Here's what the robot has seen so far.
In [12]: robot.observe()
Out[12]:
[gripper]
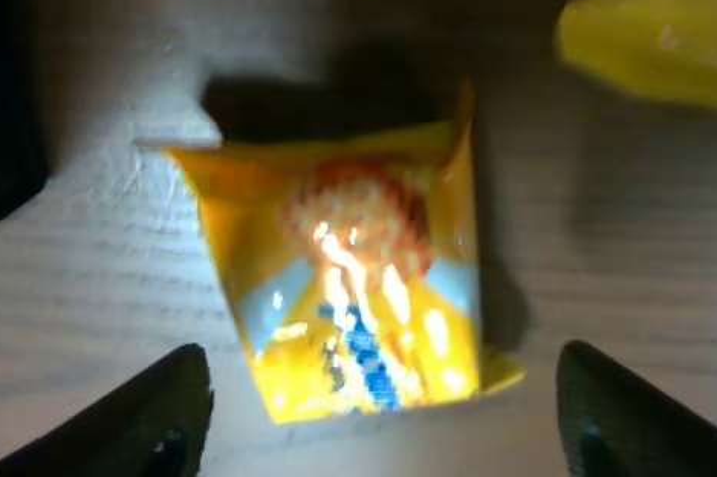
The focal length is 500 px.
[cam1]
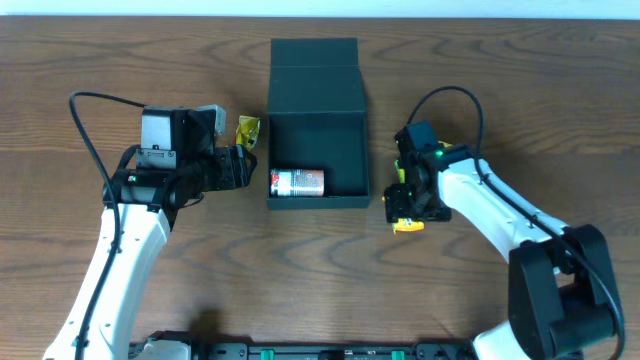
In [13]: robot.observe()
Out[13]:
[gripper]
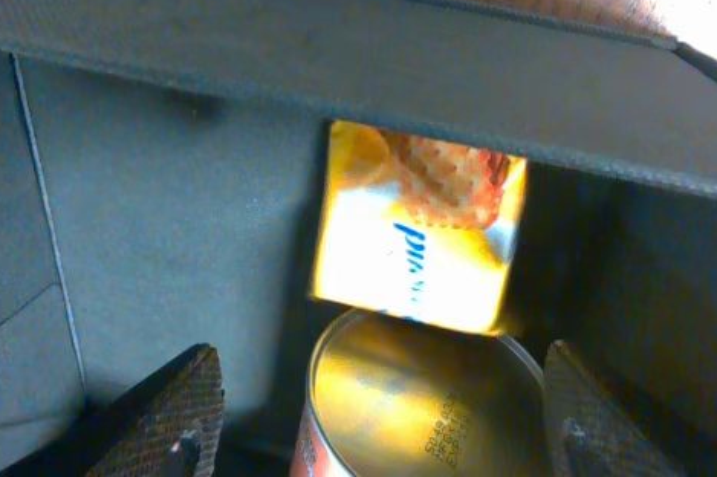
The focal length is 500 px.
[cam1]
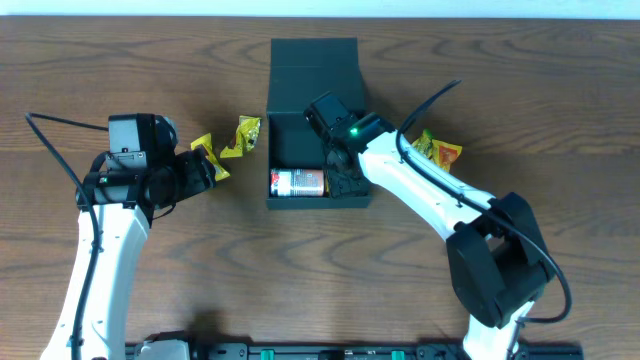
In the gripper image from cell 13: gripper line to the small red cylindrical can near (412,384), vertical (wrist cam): 23 mm down
